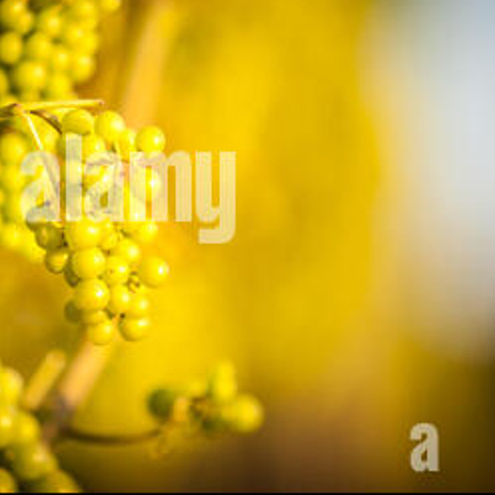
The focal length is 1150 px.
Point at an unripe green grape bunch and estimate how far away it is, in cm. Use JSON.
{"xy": [104, 224], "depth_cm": 40.5}
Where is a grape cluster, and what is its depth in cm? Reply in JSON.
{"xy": [26, 66], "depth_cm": 48.1}
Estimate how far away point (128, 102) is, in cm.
60.4
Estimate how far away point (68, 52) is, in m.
0.495
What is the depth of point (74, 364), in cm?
58.0
